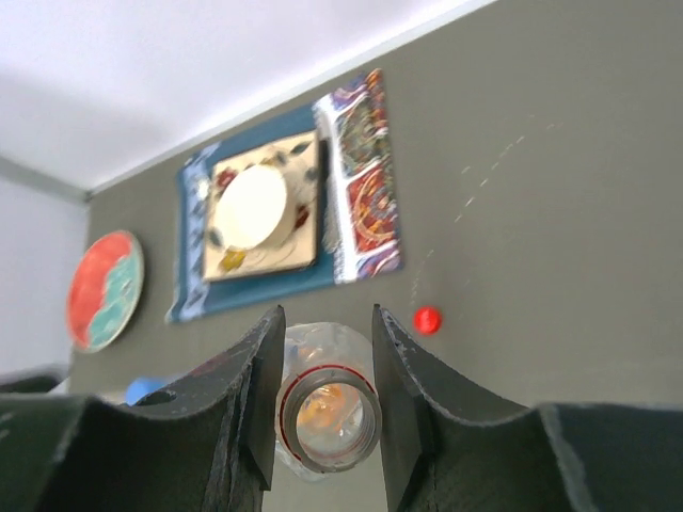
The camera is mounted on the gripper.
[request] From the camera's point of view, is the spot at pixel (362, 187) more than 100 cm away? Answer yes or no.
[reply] No
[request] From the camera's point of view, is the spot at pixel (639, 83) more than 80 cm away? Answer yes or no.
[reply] No
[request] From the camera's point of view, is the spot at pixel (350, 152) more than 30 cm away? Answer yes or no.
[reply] Yes
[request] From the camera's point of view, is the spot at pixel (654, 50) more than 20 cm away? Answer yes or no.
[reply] Yes
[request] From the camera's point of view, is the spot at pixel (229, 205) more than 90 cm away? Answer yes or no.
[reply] No
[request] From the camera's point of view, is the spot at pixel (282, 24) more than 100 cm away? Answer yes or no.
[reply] No
